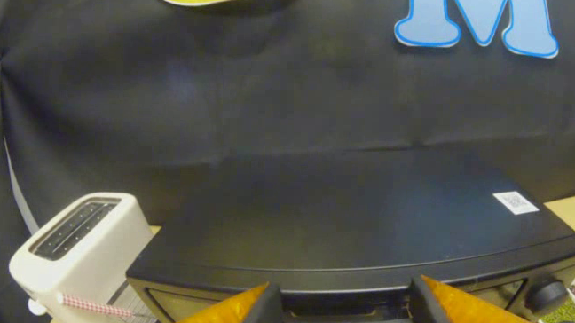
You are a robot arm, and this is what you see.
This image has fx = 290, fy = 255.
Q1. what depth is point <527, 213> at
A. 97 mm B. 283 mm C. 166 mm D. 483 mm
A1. C

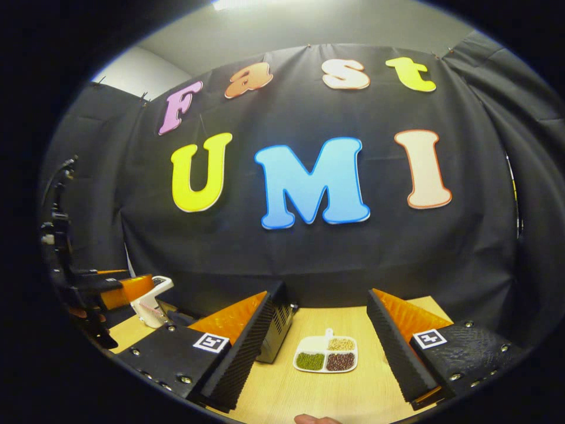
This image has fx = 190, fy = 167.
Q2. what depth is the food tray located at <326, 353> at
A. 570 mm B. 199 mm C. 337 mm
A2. C

